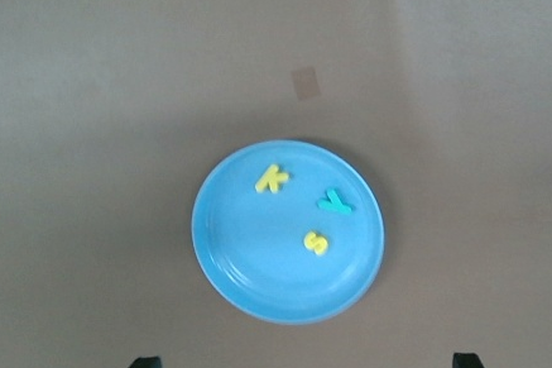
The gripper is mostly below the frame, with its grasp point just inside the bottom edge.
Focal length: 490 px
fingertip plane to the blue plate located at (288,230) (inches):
14
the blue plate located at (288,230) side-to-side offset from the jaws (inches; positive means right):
-2
